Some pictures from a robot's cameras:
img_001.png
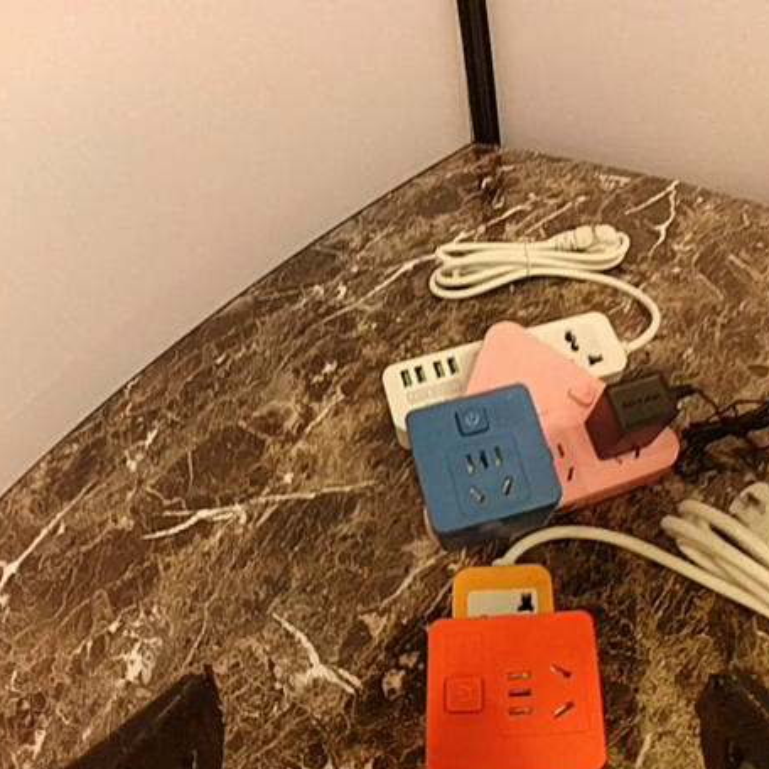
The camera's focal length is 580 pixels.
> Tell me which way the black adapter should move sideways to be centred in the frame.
left
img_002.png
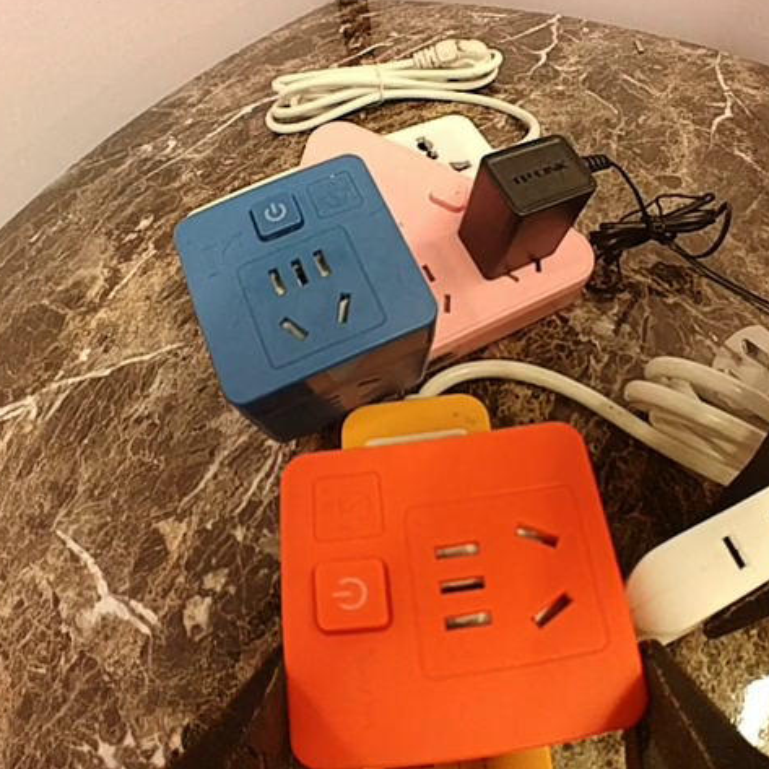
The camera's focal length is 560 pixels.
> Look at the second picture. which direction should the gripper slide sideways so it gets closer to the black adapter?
right
